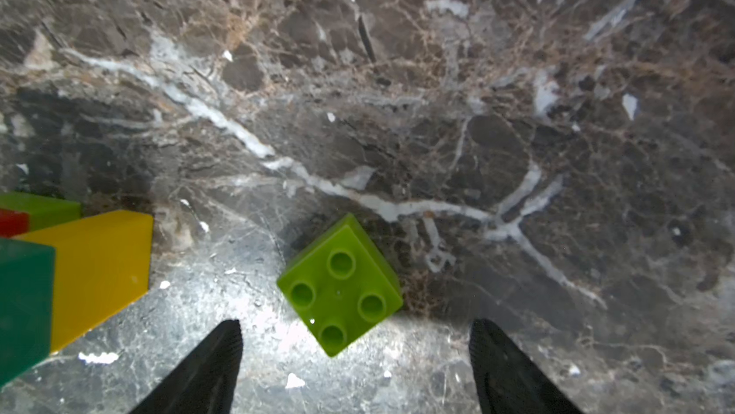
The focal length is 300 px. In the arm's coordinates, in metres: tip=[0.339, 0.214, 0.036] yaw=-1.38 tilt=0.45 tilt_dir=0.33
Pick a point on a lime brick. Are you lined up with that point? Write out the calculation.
Lime brick: at (340, 286)
Where the gripper would land: (354, 328)
Offset right in the picture ≈ -0.005 m
Offset up in the picture ≈ 0.012 m
Picture right, in the arm's axes = (cos(yaw), sin(yaw)) = (cos(-1.38), sin(-1.38)) = (0.190, -0.982)
Picture up, in the arm's axes = (-sin(yaw), cos(yaw)) = (0.982, 0.190)
Move = offset right × picture right + offset up × picture up = -0.005 × (0.190, -0.982) + 0.012 × (0.982, 0.190) = (0.011, 0.007) m
New position = tip + move = (0.339, 0.214) + (0.011, 0.007) = (0.350, 0.221) m
Distance to move = √(0.011² + 0.007²) = 0.013 m
Lined up (within 0.02 m)? 0.013 < 0.02, so yes
